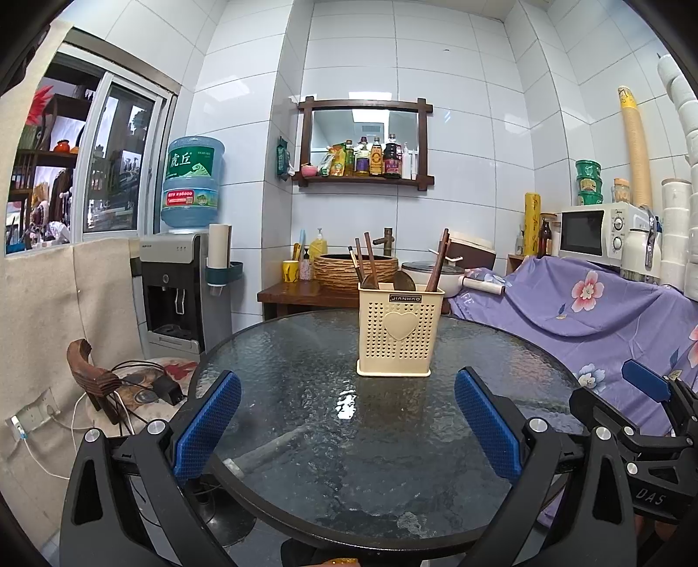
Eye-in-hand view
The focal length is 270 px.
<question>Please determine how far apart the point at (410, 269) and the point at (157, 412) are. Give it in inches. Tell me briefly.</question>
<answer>About 39.1 inches.</answer>
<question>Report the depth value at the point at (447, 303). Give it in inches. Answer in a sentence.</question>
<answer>The point at (447, 303) sits about 40.6 inches away.</answer>
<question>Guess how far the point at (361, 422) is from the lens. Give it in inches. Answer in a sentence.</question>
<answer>I'd estimate 12.9 inches.</answer>
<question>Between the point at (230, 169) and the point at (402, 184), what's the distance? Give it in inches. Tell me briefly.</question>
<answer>approx 34.5 inches</answer>
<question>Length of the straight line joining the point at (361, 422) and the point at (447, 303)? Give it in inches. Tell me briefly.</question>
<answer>About 31.9 inches apart.</answer>
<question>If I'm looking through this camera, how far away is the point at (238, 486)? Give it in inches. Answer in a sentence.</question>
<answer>I'd say 7.8 inches.</answer>
